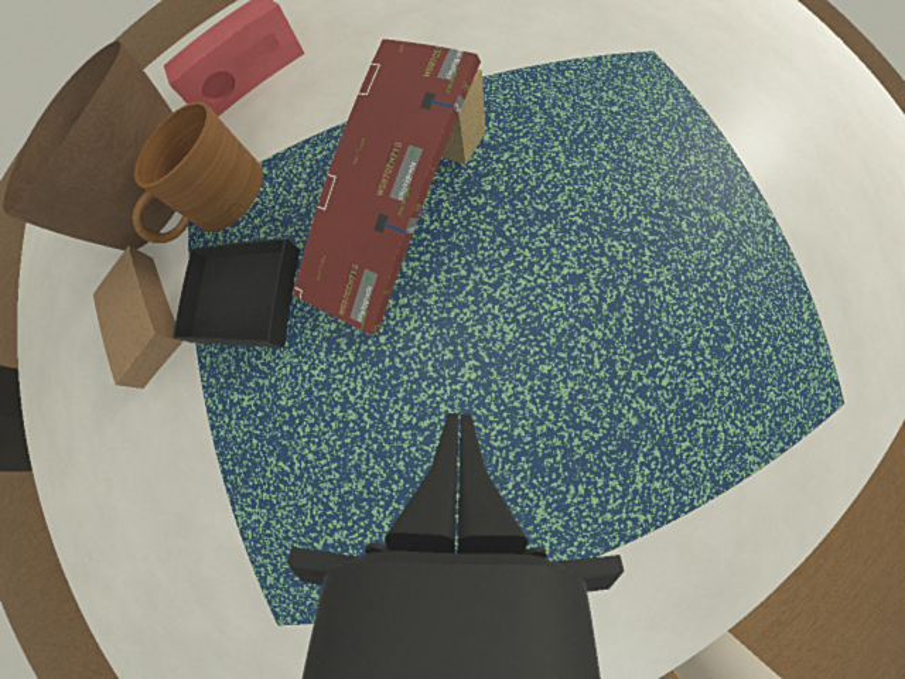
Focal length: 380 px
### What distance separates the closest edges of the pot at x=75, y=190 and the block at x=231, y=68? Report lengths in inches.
0.5

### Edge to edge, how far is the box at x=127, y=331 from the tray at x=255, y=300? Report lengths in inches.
0.4

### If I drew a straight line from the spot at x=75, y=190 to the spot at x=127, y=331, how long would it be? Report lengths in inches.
5.4

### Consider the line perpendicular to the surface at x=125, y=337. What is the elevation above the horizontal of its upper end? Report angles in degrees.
90

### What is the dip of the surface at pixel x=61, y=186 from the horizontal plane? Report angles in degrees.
86

